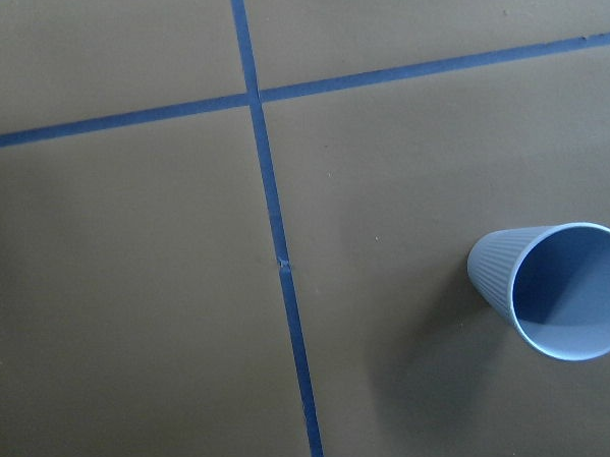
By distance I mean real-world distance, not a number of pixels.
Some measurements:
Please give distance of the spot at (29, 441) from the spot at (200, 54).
0.339 metres.
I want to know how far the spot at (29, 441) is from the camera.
0.383 metres.
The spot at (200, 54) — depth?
0.369 metres.
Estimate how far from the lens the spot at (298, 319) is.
0.382 metres.
